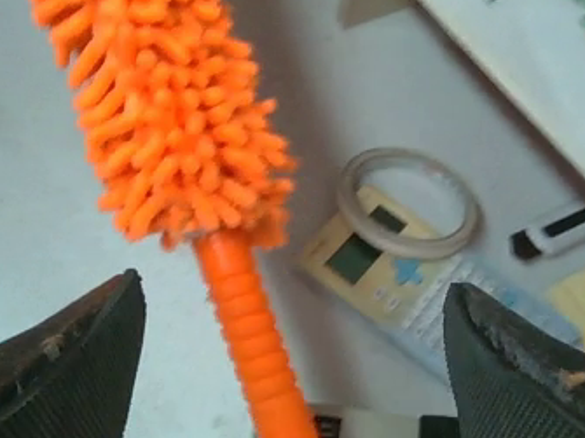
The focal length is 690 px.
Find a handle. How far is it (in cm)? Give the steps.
Position in the image: (278, 409)
Opposite edges: (245, 394), (293, 378)
Size in the image = √((293 − 245)² + (394 − 378)²) = 51 px
Physical size ≈ 1.8 cm
Distance = focal length × physical size / size in the image = 690 × 1.8 / 51 = 24.4 cm
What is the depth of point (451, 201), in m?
0.47
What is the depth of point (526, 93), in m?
0.34
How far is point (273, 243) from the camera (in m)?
0.26
